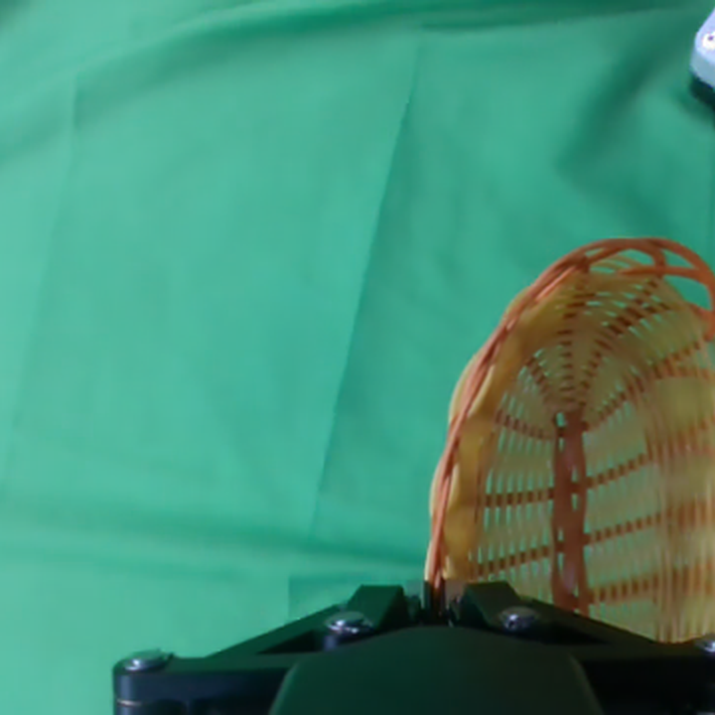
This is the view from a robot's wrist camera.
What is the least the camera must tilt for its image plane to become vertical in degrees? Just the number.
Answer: 73
